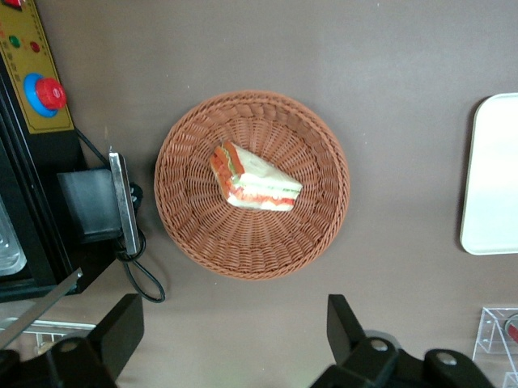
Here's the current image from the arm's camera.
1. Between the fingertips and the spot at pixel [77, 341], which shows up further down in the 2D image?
the spot at pixel [77, 341]
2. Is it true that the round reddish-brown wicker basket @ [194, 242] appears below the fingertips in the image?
no
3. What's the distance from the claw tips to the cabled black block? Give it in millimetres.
approx. 397 mm
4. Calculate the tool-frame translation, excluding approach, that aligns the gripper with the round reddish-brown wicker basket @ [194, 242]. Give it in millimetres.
96 mm left, then 80 mm down
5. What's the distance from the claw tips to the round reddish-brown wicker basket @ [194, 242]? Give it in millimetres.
approx. 369 mm
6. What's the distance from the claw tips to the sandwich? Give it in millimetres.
approx. 249 mm
